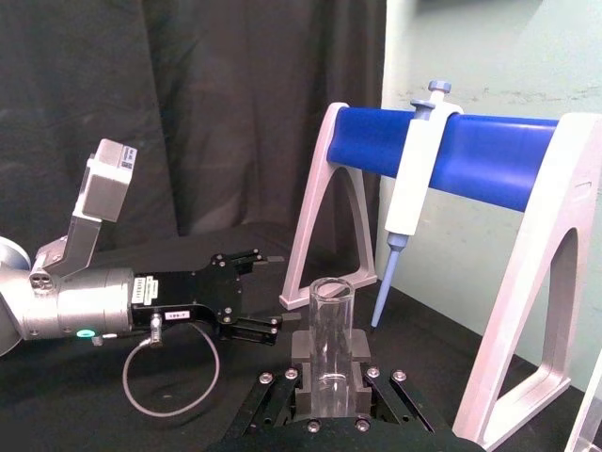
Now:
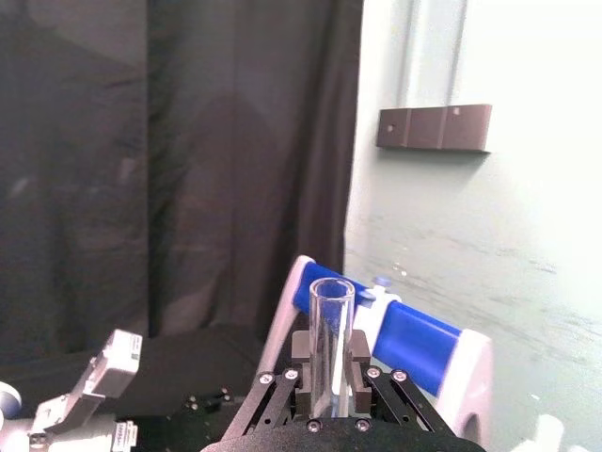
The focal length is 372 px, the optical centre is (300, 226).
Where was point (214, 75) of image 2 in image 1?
out of view
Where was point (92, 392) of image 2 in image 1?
[83, 212]
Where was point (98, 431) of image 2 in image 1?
[112, 281]
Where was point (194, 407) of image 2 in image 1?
[221, 264]
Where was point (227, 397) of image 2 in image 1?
[258, 257]
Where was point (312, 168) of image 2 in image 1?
[339, 35]
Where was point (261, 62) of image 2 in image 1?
out of view
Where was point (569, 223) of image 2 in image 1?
out of view
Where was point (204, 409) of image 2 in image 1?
[234, 268]
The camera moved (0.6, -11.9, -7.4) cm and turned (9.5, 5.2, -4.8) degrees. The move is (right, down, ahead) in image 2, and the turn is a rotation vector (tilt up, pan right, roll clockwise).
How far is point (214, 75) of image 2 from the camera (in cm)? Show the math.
Same point in image 1: out of view, so can't triangulate
Estimated depth ≈ 73.6 cm
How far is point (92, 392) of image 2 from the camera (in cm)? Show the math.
Same point in image 1: (83, 212)
Lens distortion: small
Corrected for the turn = (83, 212) rotated by (-9.5, -5.2, 4.8) degrees = (34, 254)
Disparity in y = 254 − 392 = -138 px
Pixels from centre = 254 − 226 = 28 px
Depth = (focal length × move down − pixels from centre × move ahead) ÷ disparity = (372 × (-11.9) − 28 × (-7.4)) ÷ (-138) = (-4426.8 − (-207.2)) ÷ (-138) = -4219.6 ÷ (-138) = 30.6 cm
